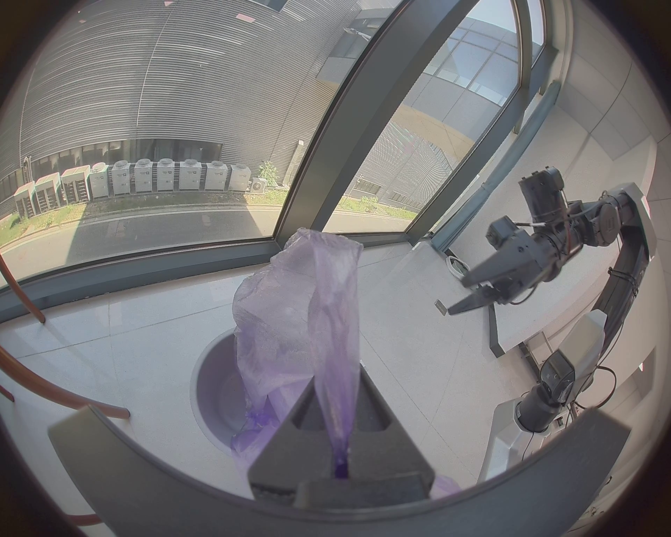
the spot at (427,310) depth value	109.9 centimetres
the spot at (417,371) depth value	71.1 centimetres
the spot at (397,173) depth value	95.5 centimetres
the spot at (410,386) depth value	63.9 centimetres
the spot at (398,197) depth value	117.9 centimetres
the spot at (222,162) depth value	41.1 centimetres
